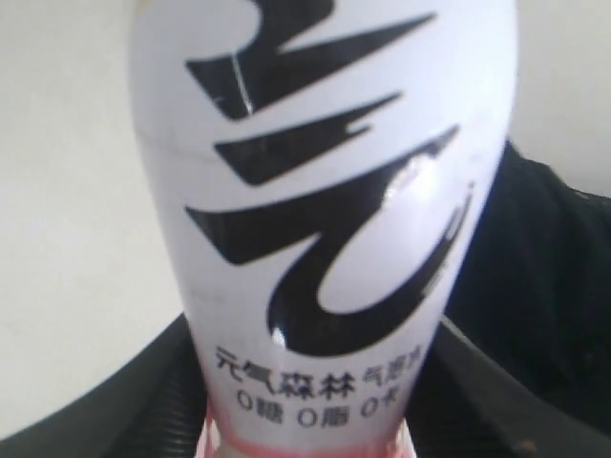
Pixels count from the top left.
[INFO] camera-to-spot at pixel (516, 177) distance (metres): 0.306
[INFO] 3D distance between the spot at pixel (58, 342) and the spot at pixel (598, 307) (metres): 0.345
[INFO] which farther the spot at pixel (127, 426) or the spot at pixel (69, 157): spot at pixel (69, 157)
[INFO] the spot at pixel (598, 307) depth from viewpoint (metres): 0.310
